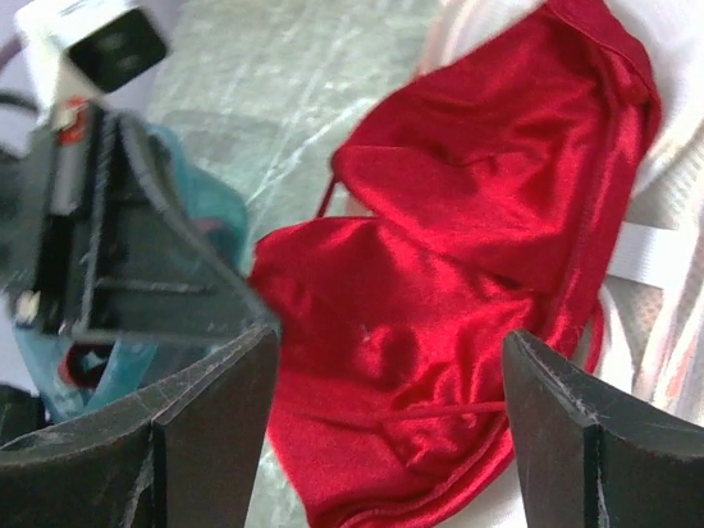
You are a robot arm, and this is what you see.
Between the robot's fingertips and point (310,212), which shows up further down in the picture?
the robot's fingertips
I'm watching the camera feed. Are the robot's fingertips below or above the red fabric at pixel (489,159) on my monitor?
below
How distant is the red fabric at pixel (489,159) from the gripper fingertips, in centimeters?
12.7 centimeters
